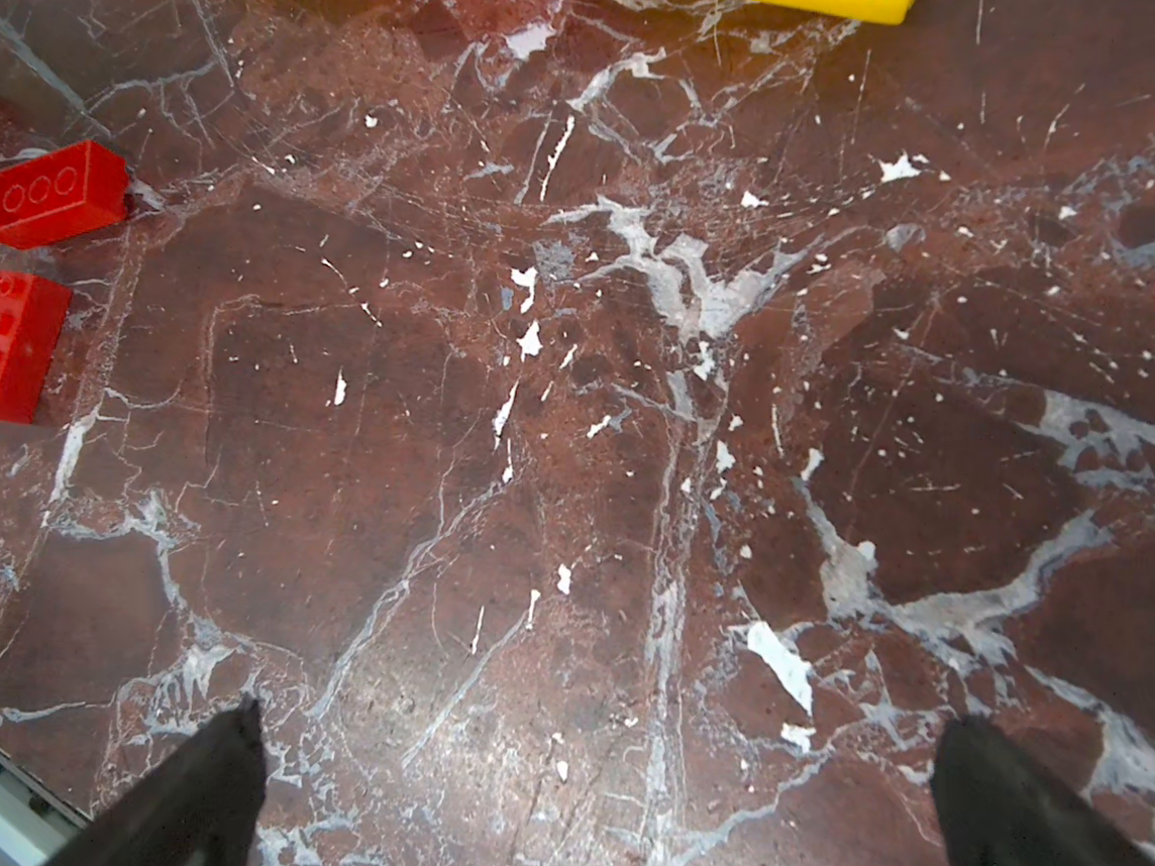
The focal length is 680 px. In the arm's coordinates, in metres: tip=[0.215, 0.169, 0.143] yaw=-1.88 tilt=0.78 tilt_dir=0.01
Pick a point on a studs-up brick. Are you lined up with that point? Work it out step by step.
Studs-up brick: at (4, 346)
Where the gripper would land if lowered straight down: (707, 636)
Error right in the image ~ -0.309 m
Error up in the image ~ 0.110 m
Image right, in the arm's axes = (cos(yaw), sin(yaw)) = (cos(-1.88), sin(-1.88)) = (-0.304, -0.953)
Image up, in the arm's axes = (-sin(yaw), cos(yaw)) = (0.953, -0.304)
Move = error right * image right + error up * image up = -0.309 * (-0.304, -0.953) + 0.110 * (0.953, -0.304) = (0.199, 0.261) m
New position = tip + move = (0.215, 0.169) + (0.199, 0.261) = (0.414, 0.430) m
Distance to move = sqrt(0.199**2 + 0.261**2) = 0.328 m
Lined up (within 0.02 m)? 0.328 >= 0.02, so no
